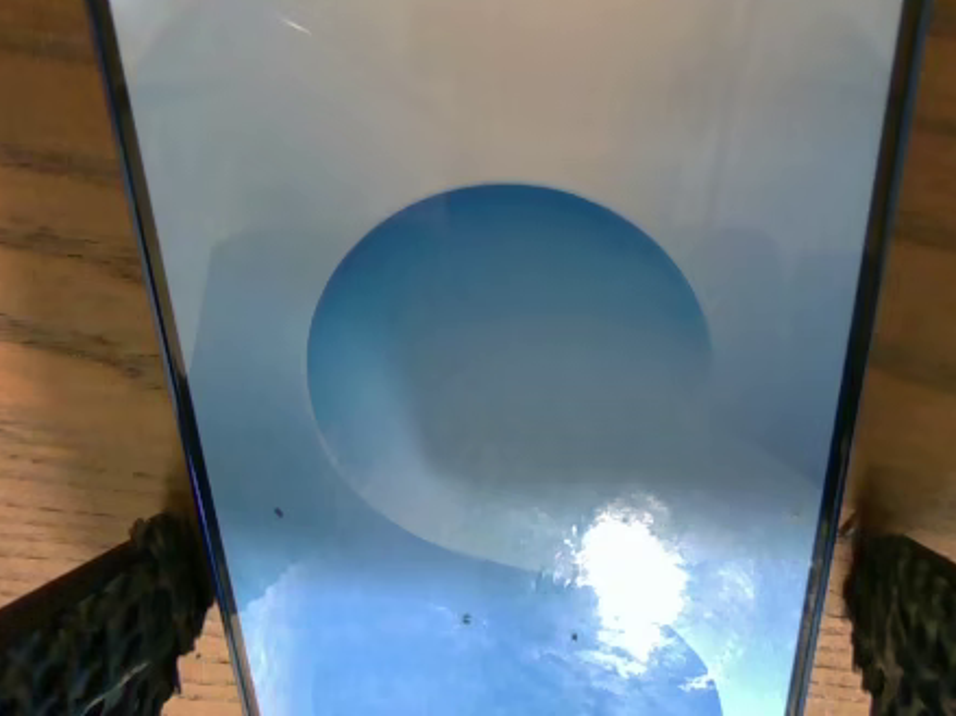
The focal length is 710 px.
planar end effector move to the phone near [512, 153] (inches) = 0 to the left; 2 up
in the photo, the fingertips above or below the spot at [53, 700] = above
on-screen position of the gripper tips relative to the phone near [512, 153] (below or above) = below
